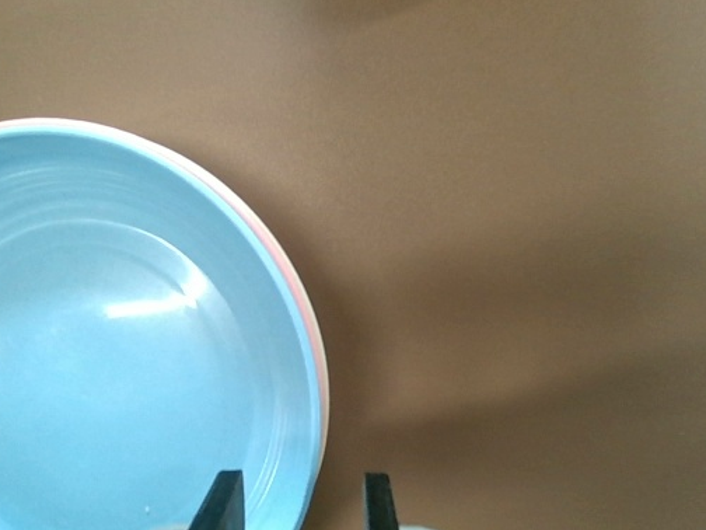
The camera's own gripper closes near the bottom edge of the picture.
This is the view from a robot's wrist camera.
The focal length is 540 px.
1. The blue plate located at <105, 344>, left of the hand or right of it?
Confirmed: left.
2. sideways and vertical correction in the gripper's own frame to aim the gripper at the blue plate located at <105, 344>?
Move the gripper 8.6 cm to the left and 3.8 cm up.
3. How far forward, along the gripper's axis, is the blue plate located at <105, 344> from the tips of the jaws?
I'd say 6.5 cm.
